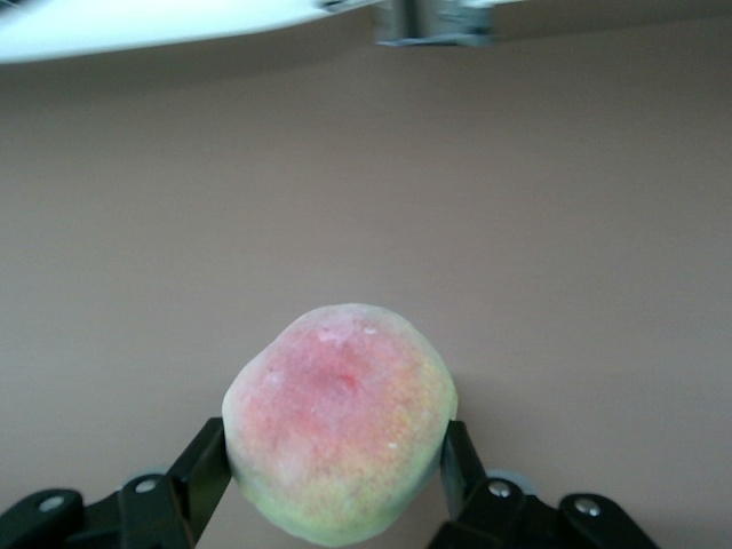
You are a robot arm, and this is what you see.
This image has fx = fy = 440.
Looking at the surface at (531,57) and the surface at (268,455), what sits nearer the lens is the surface at (268,455).
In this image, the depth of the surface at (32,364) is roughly 29 centimeters.
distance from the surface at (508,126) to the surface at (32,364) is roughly 36 centimeters
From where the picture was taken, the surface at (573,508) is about 10 centimeters away.
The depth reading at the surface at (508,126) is 30 centimeters.
